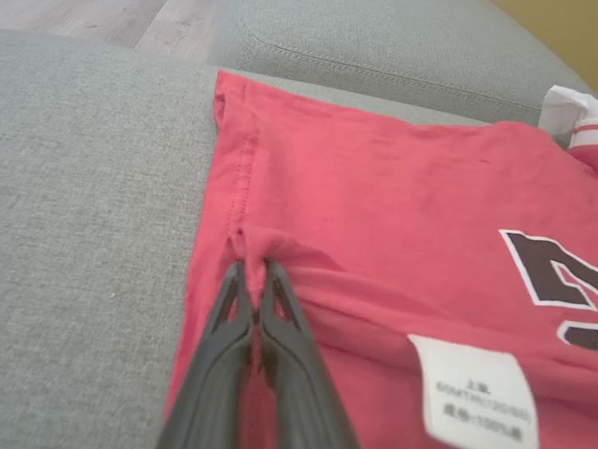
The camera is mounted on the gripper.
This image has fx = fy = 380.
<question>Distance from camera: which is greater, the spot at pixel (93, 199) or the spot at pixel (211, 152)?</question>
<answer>the spot at pixel (211, 152)</answer>
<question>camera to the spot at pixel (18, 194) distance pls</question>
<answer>13.8 cm</answer>
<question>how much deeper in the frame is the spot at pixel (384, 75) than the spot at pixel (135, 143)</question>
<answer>28.0 cm</answer>
